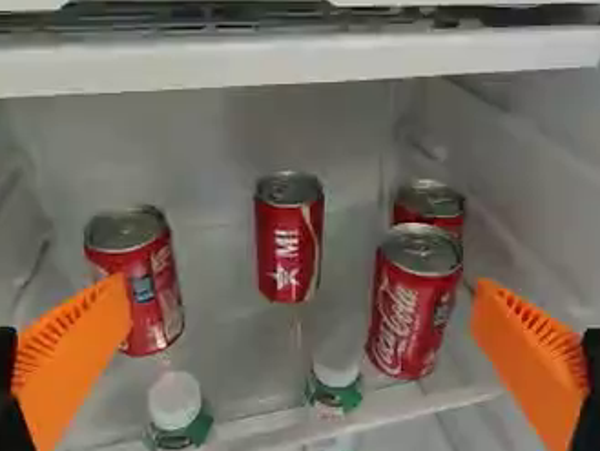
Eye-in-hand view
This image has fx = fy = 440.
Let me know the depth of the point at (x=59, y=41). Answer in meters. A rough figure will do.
0.13
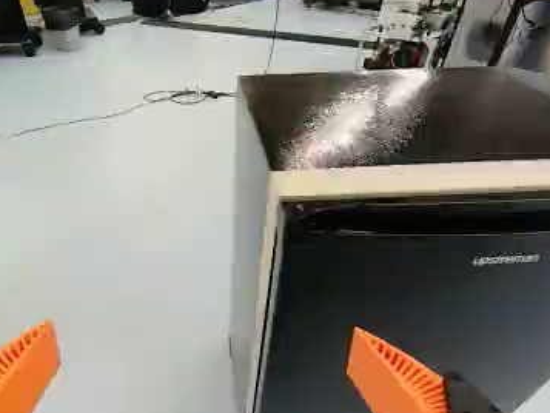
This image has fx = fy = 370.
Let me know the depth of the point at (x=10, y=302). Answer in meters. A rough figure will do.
1.11
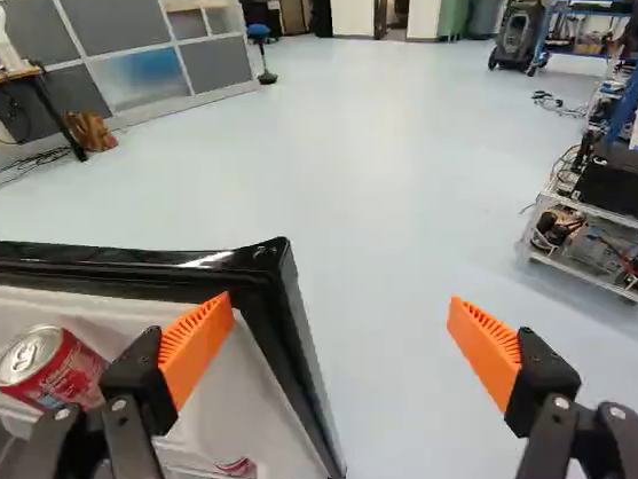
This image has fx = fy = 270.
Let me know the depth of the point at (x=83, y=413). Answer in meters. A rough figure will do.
0.11
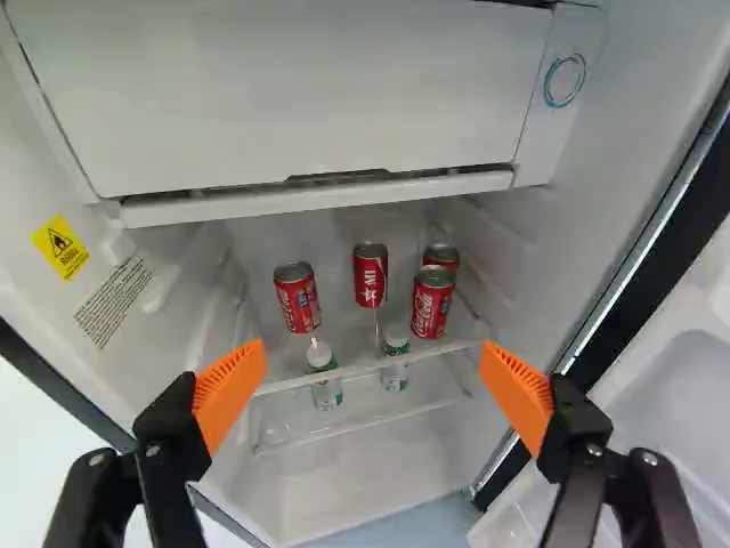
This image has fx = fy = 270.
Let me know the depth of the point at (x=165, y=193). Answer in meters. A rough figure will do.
0.20
